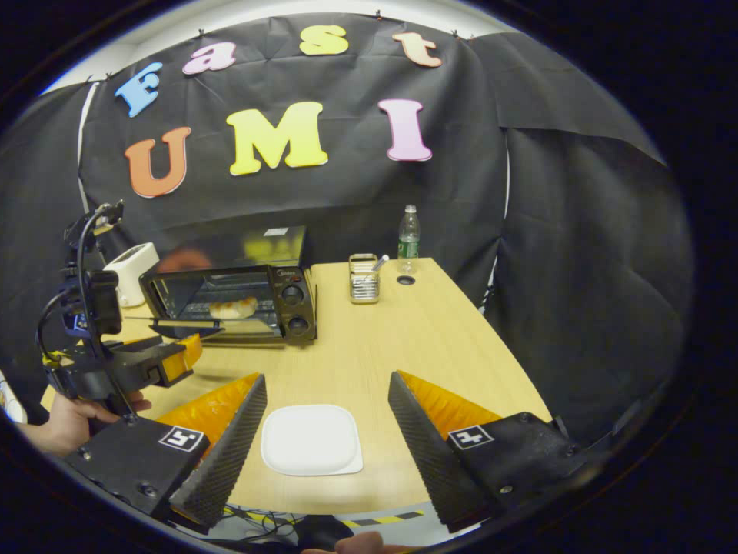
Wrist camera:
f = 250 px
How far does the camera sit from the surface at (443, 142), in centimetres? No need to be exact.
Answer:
81 cm from the camera.
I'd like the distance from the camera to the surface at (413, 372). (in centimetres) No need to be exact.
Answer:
Roughly 40 cm.
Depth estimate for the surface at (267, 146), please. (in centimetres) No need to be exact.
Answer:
It's 72 cm away.
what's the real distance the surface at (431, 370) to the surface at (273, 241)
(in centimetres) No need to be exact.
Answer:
Close to 44 cm.
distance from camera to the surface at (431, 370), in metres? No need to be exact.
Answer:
0.41 m.
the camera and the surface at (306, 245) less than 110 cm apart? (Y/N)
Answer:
Y
